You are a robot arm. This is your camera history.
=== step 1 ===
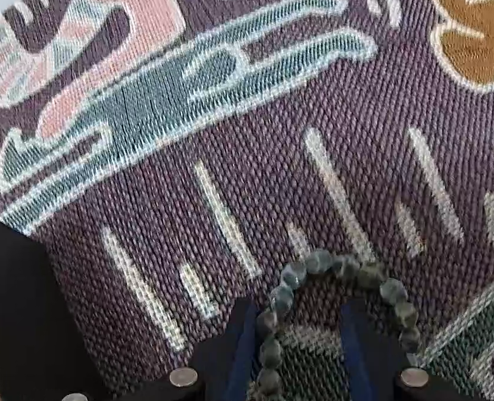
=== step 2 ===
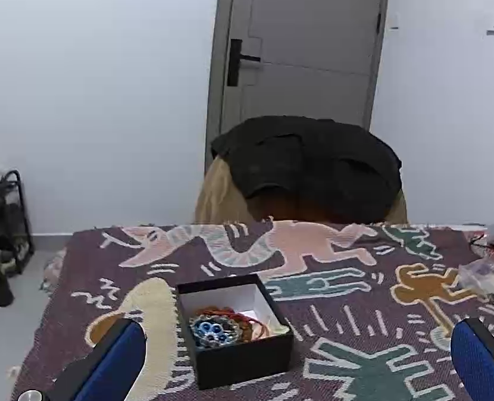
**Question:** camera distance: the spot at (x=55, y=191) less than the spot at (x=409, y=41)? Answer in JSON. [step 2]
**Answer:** {"result": false}

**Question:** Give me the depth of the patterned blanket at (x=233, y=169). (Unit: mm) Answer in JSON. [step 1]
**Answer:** {"result_mm": 152}

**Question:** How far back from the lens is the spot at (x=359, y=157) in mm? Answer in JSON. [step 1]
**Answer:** {"result_mm": 146}

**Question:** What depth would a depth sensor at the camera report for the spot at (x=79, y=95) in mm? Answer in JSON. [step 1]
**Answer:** {"result_mm": 186}

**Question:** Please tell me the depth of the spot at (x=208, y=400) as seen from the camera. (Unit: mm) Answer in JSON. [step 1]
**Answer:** {"result_mm": 76}

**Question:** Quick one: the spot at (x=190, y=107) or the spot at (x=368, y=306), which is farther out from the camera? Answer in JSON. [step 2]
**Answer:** {"result": "spot at (x=190, y=107)"}

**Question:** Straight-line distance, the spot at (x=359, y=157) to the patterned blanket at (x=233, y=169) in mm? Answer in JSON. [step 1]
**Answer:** {"result_mm": 53}

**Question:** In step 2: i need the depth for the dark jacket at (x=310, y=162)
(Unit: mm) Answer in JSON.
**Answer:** {"result_mm": 888}

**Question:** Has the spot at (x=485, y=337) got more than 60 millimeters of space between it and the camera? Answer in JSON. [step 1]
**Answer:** {"result": true}

